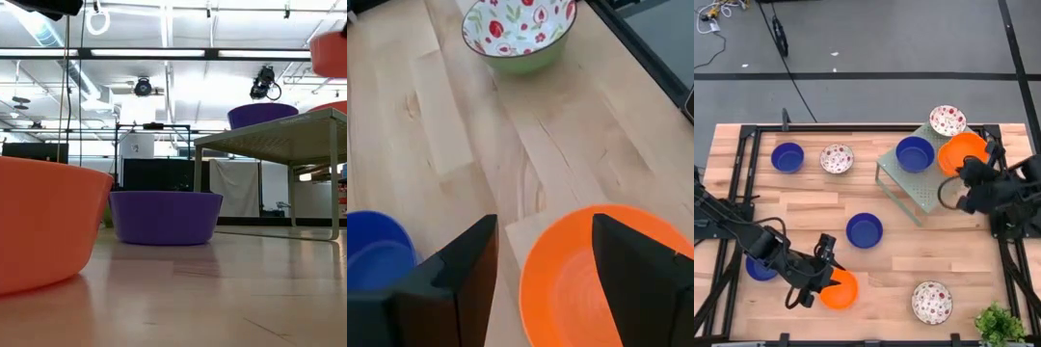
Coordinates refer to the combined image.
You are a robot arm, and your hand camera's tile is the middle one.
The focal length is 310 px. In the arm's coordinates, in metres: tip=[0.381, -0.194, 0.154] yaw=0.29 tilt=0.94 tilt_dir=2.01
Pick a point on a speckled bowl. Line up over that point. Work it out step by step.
Speckled bowl: pixel (519, 27)
Where the gripper would land: (573, 308)
Offset right in the picture ≈ -0.032 m
Offset up in the picture ≈ 0.306 m
Picture right, in the arm's axes = (cos(yaw), sin(yaw)) = (cos(0.29), sin(0.29)) = (0.958, 0.286)
Picture up, in the arm's axes = (-sin(yaw), cos(yaw)) = (-0.286, 0.958)
Move = offset right × picture right + offset up × picture up = -0.032 × (0.958, 0.286) + 0.306 × (-0.286, 0.958) = (-0.118, 0.284) m
Target = tip + move = (0.381, -0.194) + (-0.118, 0.284) = (0.263, 0.090) m
Length of the move = √((-0.118)² + 0.284²) = 0.308 m
Lined up to begin with (within 0.02 m)? 0.308 ≥ 0.02, so no
